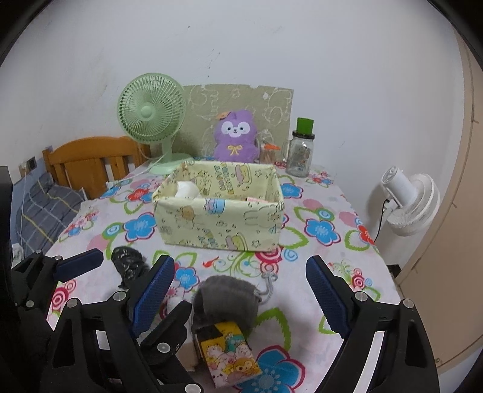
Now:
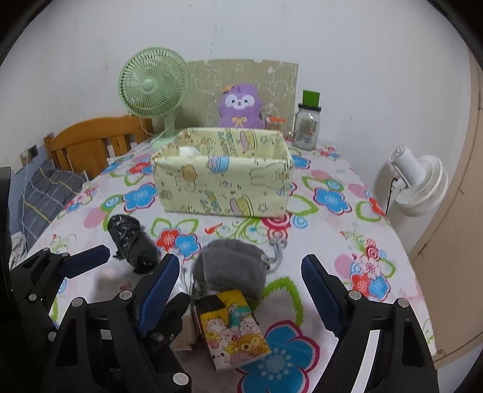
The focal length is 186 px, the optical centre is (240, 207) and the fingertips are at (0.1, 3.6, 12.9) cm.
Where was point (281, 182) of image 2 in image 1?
[273, 222]
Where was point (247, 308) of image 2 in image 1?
[241, 336]
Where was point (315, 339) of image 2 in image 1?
[301, 361]
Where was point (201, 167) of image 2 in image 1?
[199, 209]
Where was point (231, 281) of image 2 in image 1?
[227, 314]
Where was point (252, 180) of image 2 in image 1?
[246, 220]
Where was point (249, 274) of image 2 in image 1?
[243, 307]
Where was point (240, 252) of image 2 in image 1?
[235, 288]
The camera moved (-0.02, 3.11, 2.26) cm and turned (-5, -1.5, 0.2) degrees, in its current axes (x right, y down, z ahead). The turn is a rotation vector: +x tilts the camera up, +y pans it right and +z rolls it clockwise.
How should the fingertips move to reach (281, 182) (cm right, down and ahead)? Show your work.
In image 1: (273, 222)
Lens distortion: small
Without the rotation = (273, 222) rotated by (5, 1.5, -0.2) degrees = (278, 206)
Shift in y = 206 - 182 = 24 px
Pixels from centre = 206 - 207 = -1 px
Depth = (focal length * move down - pixels from centre * move ahead) / shift = (186 * 3.11 - (-1) * 2.26) / 24 = (578.46 - (-2.26)) / 24 = 580.72 / 24 = 24.2 cm
Right of the camera ~ 5.5 cm
Down from the camera ~ -3.2 cm
From the fingertips = (right, down, depth) - fingertips = (5.5, -3.2, 24.2) - (0.1, 3.6, 12.9) = (5.4, -6.8, 11.3) cm
Between the fingers? no
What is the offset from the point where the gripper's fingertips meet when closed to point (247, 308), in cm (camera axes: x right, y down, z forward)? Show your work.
In image 1: (241, 336)
Lens distortion: too large to triangulate
Estimated depth ~ 15.3 cm
Right of the camera ~ 0.7 cm
Down from the camera ~ 9.2 cm
From the fingertips = (right, down, depth) - fingertips = (0.7, 9.2, 15.3) - (0.1, 3.6, 12.9) = (0.6, 5.6, 2.4) cm
Between the fingers? no
